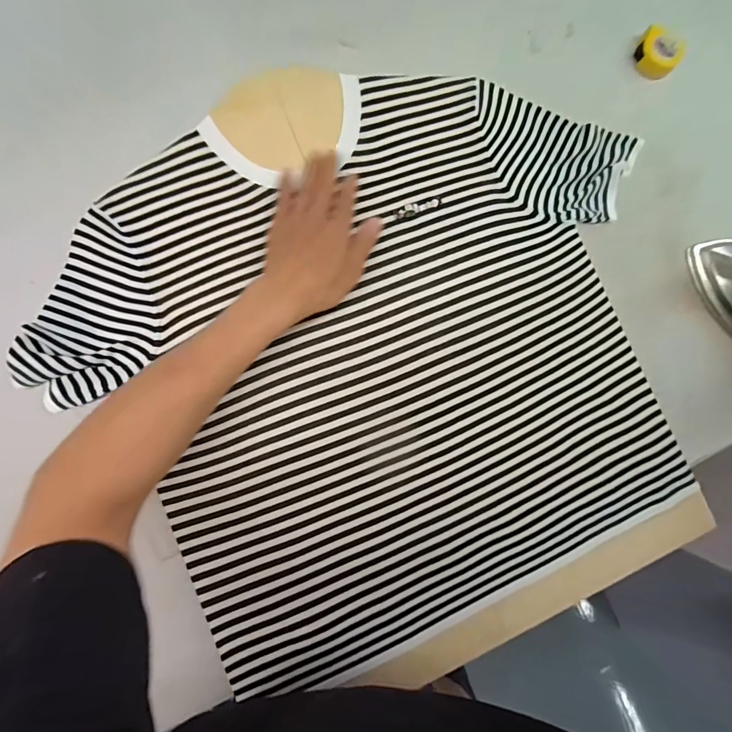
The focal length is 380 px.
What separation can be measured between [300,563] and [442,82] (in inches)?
22.84

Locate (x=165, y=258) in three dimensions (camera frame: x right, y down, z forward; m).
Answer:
(-0.216, -0.116, 0.410)

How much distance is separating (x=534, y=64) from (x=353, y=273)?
36.1 centimetres

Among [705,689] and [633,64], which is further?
[705,689]

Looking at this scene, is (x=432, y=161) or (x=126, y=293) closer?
(x=126, y=293)

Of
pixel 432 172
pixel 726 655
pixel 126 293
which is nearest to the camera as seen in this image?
pixel 126 293

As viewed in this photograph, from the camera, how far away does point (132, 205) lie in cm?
40.9

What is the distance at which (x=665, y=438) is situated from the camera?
0.443 meters

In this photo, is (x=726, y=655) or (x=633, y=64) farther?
(x=726, y=655)

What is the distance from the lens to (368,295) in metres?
0.426

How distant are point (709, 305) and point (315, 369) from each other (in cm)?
49.0

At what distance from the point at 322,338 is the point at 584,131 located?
0.403 m

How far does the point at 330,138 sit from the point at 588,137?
310 millimetres

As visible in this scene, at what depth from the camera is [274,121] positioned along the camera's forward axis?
0.416m

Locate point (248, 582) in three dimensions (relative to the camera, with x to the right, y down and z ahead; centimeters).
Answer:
(-12.6, 23.3, 40.8)

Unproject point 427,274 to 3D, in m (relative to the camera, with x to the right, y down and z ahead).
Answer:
(0.070, -0.106, 0.437)

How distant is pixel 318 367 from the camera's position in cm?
42.2

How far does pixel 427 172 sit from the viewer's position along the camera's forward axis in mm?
441

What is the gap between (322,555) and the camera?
0.433 metres

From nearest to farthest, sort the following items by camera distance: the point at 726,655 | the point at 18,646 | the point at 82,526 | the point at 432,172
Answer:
the point at 18,646 → the point at 82,526 → the point at 432,172 → the point at 726,655

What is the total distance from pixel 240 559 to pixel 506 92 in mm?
618

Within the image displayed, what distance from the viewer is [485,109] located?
1.468ft

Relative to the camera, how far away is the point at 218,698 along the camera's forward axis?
0.366 m
